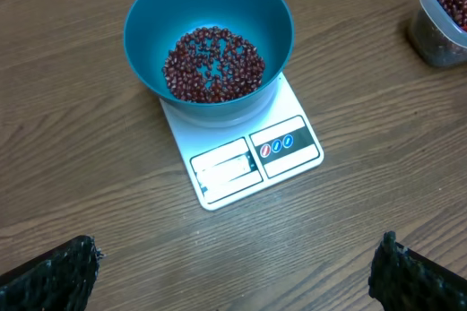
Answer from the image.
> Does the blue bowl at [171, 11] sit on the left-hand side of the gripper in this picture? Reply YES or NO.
YES
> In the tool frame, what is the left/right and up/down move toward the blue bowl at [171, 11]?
7.7 centimetres left, 6.9 centimetres up
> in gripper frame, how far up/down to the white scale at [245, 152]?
7.6 centimetres down
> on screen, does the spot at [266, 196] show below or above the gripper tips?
above
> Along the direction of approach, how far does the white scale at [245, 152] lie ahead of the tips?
22.5 centimetres
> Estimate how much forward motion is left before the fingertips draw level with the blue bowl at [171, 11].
29.5 centimetres
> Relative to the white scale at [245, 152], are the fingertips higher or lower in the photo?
lower
